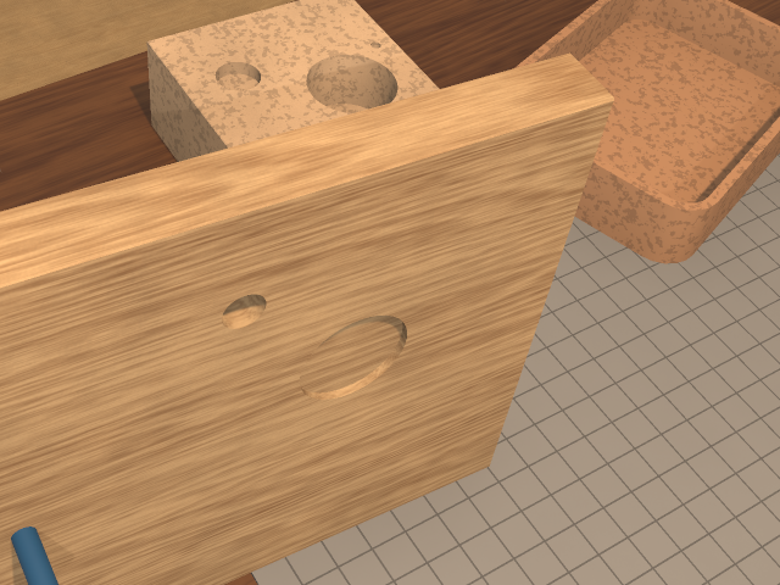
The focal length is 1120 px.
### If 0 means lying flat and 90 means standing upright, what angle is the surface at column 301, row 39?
Around 0 degrees.

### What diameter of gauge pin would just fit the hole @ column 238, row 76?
Around 2.2cm.

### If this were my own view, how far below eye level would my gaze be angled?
Around 49 degrees.

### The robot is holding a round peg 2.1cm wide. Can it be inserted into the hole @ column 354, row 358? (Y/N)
Y.

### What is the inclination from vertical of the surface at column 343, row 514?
Around 0 degrees.

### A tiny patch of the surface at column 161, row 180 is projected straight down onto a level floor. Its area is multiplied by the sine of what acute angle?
Around 90 degrees.

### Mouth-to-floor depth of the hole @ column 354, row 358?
Around 0.3cm.

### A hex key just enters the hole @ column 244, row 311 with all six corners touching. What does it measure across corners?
Around 1.4cm.

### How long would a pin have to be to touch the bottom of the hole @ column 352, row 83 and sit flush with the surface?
Around 3.2cm.

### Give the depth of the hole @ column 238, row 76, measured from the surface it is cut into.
Around 0.7cm.

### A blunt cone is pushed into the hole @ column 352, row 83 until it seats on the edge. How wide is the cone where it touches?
Around 4.5cm.

